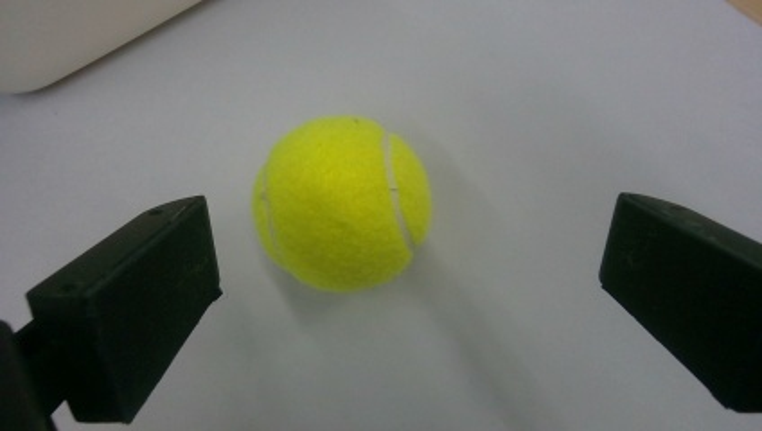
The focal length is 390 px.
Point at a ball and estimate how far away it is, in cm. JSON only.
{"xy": [342, 203], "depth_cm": 12.6}
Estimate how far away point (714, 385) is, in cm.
6.7
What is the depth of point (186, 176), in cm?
19.9
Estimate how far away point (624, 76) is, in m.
0.210
